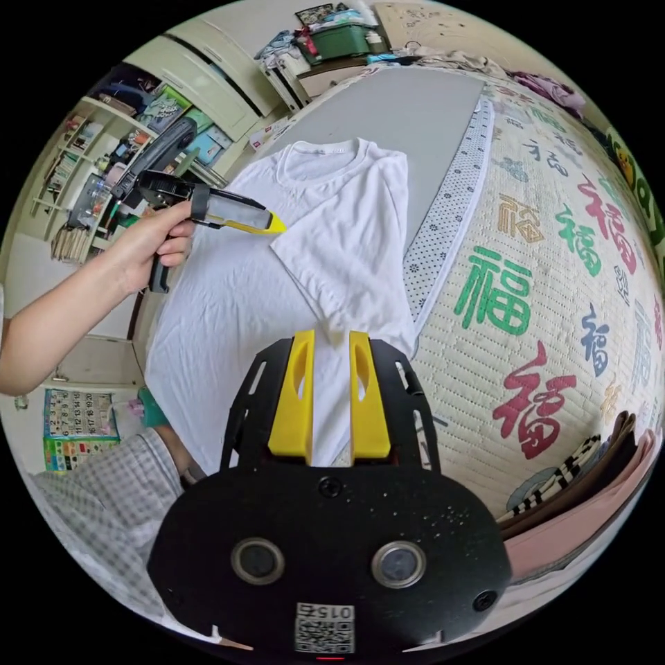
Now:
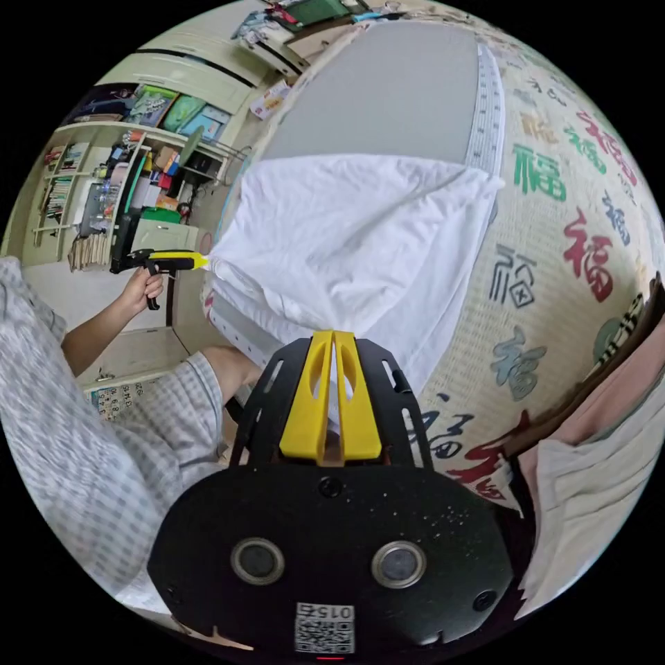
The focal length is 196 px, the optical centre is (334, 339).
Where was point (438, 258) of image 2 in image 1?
[328, 402]
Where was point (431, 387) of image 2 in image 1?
hidden
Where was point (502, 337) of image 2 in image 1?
hidden
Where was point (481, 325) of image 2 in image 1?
hidden
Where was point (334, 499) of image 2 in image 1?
on the gripper
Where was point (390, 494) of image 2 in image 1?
on the gripper
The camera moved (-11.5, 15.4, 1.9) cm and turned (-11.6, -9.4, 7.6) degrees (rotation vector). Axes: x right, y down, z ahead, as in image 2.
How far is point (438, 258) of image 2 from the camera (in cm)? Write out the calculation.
Match in image 1: (328, 402)
Lens distortion: too large to triangulate
Depth by eye ≈ 26.1 cm
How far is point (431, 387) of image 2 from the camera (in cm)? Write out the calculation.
Match in image 1: hidden, so can't triangulate
Depth by eye ≈ 30.4 cm
